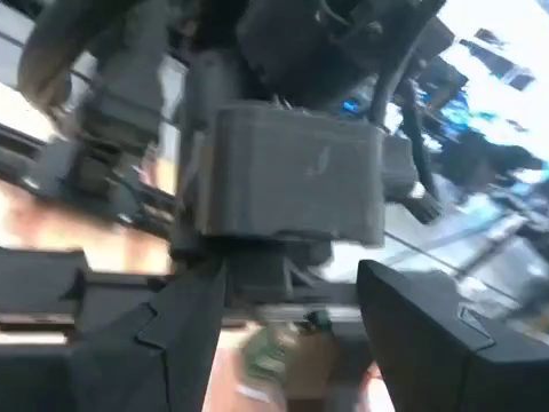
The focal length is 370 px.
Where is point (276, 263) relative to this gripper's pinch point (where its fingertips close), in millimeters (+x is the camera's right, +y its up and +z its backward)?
(-7, -2, -26)

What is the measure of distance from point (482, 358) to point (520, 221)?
9.985 ft

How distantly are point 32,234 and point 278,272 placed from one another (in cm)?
35.6

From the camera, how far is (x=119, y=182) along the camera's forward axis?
455mm

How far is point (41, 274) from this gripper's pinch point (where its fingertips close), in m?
0.08

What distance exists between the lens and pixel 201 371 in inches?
3.28

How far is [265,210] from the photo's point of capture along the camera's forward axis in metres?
0.09

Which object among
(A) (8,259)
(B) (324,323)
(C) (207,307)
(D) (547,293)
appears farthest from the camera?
(D) (547,293)

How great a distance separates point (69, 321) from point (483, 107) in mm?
4762

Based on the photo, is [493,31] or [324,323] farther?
[493,31]

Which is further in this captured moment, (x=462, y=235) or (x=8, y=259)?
(x=462, y=235)

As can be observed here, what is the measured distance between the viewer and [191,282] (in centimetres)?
8.5

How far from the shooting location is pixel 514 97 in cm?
398.3

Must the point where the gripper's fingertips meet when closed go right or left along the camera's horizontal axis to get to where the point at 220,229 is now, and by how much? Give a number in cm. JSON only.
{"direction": "left", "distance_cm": 2.1}

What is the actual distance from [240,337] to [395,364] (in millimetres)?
394

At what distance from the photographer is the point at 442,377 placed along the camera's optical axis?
0.216ft

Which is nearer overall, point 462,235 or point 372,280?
point 372,280

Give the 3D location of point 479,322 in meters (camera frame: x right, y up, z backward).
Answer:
(0.037, -0.021, -0.068)

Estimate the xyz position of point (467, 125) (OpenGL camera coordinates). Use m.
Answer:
(2.007, 0.840, -3.912)

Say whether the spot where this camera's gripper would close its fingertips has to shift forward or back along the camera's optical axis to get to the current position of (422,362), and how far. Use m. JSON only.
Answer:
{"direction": "back", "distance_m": 0.037}

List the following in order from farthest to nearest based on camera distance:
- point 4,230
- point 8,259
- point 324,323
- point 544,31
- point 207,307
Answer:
1. point 544,31
2. point 4,230
3. point 324,323
4. point 8,259
5. point 207,307

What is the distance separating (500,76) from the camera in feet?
13.02

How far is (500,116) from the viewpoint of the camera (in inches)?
159.70

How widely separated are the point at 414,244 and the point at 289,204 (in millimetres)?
3652

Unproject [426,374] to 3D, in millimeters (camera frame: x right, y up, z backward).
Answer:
(29, -32, -71)

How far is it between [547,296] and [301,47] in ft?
9.78

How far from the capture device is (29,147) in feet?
1.44
